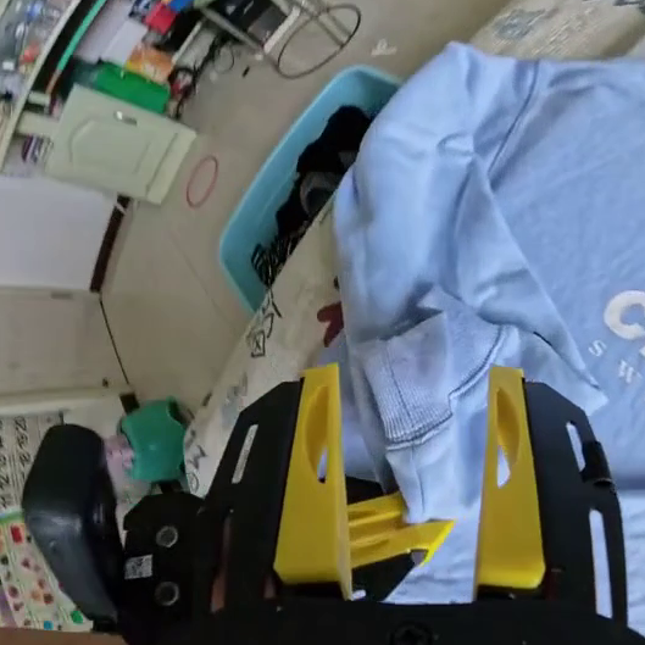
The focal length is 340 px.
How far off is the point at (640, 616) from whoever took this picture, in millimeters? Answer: The camera is 117 millimeters from the point at (640, 616).
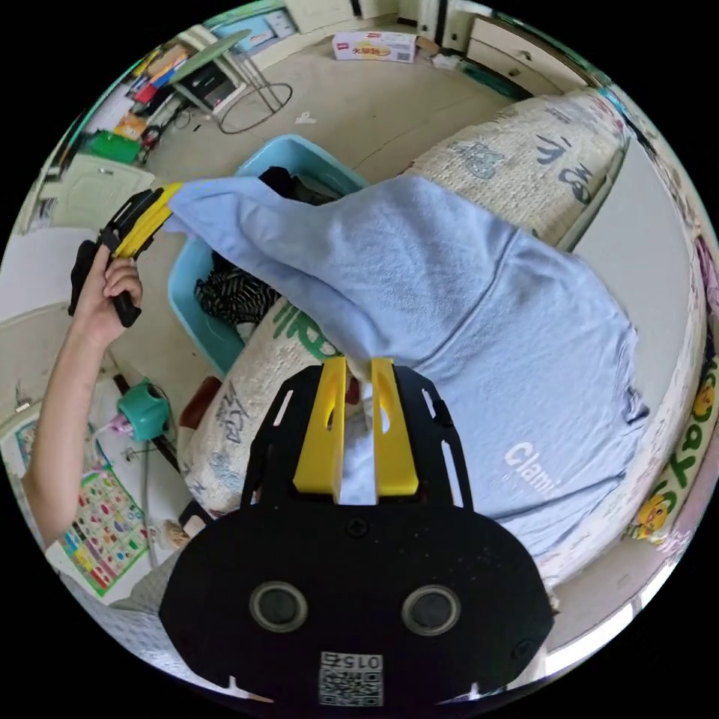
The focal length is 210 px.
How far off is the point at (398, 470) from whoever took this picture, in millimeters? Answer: The camera is 64 millimeters from the point at (398, 470).
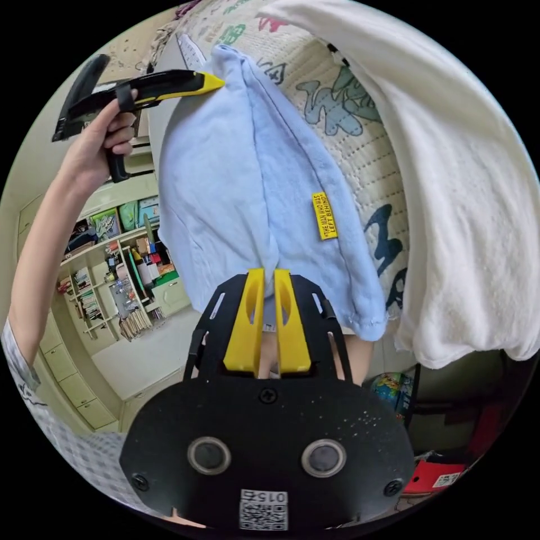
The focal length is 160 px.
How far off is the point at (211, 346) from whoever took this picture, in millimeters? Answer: The camera is 65 millimeters from the point at (211, 346).
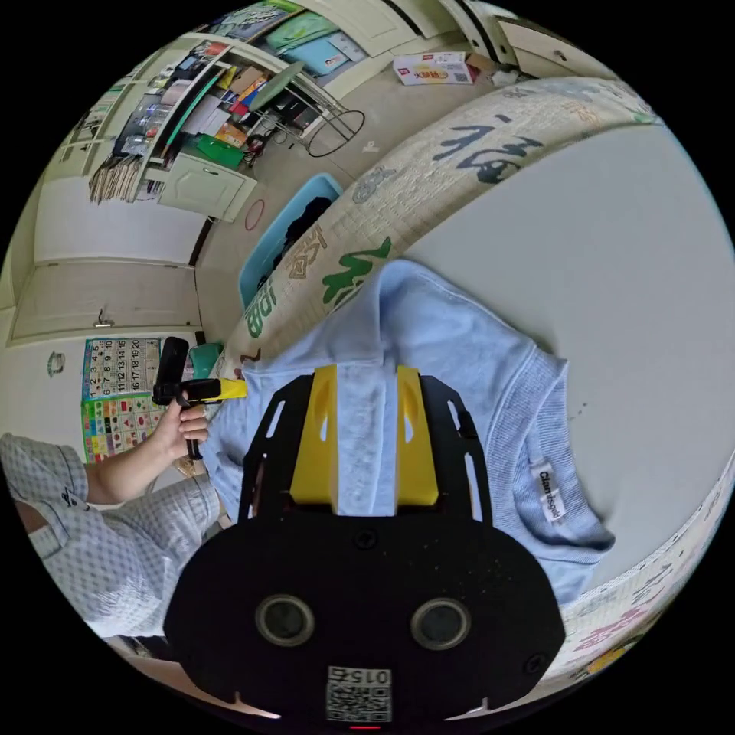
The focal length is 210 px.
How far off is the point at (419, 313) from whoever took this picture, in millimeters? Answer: The camera is 191 millimeters from the point at (419, 313).
